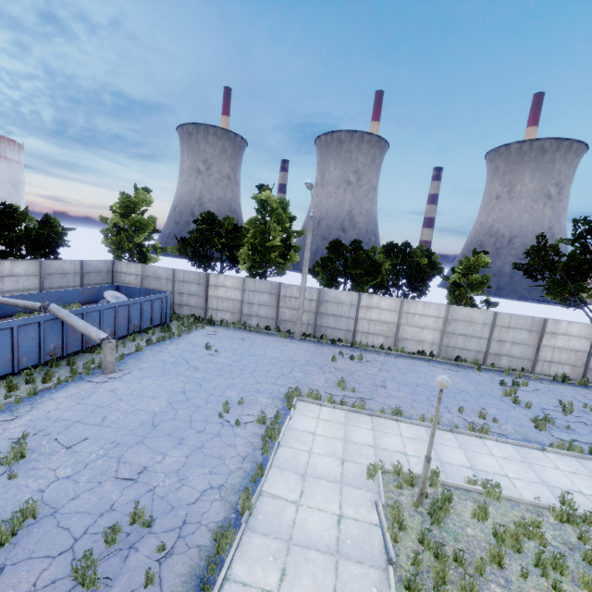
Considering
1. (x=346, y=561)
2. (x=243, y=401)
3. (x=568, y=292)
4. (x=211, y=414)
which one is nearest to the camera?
(x=346, y=561)

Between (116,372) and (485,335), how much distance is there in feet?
70.3

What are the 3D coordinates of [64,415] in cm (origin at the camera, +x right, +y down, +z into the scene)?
(-748, 387, 955)

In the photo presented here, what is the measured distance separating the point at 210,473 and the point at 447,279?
2428 cm

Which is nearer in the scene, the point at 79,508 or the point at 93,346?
the point at 79,508

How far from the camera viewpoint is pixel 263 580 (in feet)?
17.9

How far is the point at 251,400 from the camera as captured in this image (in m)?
11.7

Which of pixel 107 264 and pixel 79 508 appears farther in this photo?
pixel 107 264

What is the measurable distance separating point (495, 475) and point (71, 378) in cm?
1536

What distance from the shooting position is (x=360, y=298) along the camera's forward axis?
68.6ft

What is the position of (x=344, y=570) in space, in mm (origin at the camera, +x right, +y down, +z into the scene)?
(952, 5375, 5801)

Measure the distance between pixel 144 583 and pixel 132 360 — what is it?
10.9m

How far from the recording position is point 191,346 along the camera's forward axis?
1717 cm

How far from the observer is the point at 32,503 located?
241 inches

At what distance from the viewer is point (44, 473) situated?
23.9 ft

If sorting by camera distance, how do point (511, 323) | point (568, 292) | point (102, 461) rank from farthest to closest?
point (568, 292)
point (511, 323)
point (102, 461)

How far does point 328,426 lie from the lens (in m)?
10.6

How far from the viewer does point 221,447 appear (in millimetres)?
8922

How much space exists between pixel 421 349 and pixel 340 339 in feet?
18.2

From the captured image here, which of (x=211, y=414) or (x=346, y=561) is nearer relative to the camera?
(x=346, y=561)

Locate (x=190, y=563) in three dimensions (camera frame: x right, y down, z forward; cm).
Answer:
(-200, 507, 560)

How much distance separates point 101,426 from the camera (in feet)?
30.2

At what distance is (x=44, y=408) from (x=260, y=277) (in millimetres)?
15697
